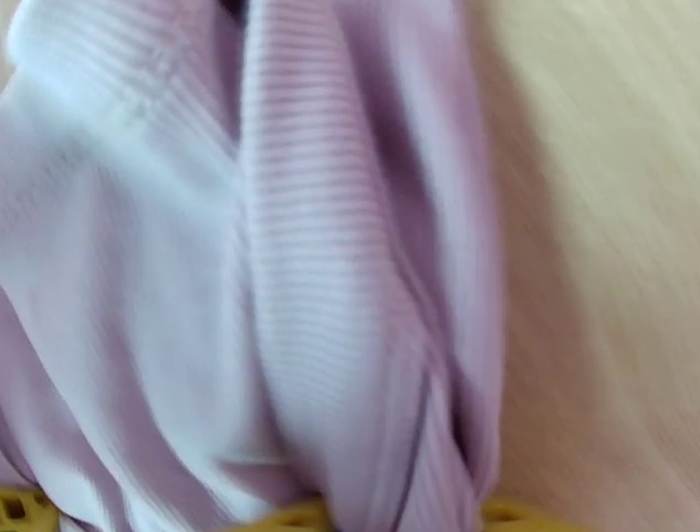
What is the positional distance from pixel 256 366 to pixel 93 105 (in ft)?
0.19

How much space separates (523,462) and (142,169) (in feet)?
0.31

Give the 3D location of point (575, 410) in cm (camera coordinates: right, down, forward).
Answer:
(4.1, 2.7, 7.5)

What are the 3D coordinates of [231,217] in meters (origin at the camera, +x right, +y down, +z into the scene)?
(-0.021, -0.008, 0.079)

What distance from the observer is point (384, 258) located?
0.07 metres

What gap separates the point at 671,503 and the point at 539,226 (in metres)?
0.07

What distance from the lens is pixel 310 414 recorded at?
0.08m

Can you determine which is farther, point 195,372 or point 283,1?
point 195,372

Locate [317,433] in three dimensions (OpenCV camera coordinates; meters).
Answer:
(-0.006, 0.029, 0.077)

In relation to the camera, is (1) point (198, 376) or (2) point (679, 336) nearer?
(2) point (679, 336)

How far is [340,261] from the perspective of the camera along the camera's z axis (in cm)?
7.1

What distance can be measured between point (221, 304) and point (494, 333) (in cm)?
4.9

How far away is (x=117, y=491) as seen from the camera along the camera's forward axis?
4.49 inches

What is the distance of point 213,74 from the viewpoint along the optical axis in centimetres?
7.4

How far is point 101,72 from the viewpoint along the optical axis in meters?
0.07

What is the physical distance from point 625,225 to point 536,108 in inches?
0.97

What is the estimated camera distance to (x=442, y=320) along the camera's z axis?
0.07 metres

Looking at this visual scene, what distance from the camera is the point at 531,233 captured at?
74 millimetres

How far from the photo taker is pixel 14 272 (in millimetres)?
110

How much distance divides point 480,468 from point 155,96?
87 millimetres

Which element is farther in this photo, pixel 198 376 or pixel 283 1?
pixel 198 376
